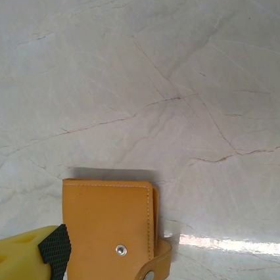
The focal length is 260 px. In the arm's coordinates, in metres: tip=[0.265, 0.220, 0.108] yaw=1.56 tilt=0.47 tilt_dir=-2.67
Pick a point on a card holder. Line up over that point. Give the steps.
Card holder: pixel (109, 238)
Going straight down, the gripper lands at: (206, 183)
Offset right in the image ≈ -0.072 m
Offset up in the image ≈ -0.044 m
Image right, in the arm's axes = (cos(yaw), sin(yaw)) = (cos(1.56), sin(1.56)) = (0.011, 1.000)
Image up, in the arm's axes = (-sin(yaw), cos(yaw)) = (-1.000, 0.011)
Move = offset right * image right + offset up * image up = -0.072 * (0.011, 1.000) + (-0.044) * (-1.000, 0.011) = (0.043, -0.072) m
New position = tip + move = (0.265, 0.220) + (0.043, -0.072) = (0.308, 0.148) m
Distance to move = sqrt(0.043^2 + (-0.072)^2) = 0.084 m
Lined up to begin with (within 0.02 m)? 0.084 >= 0.02, so no
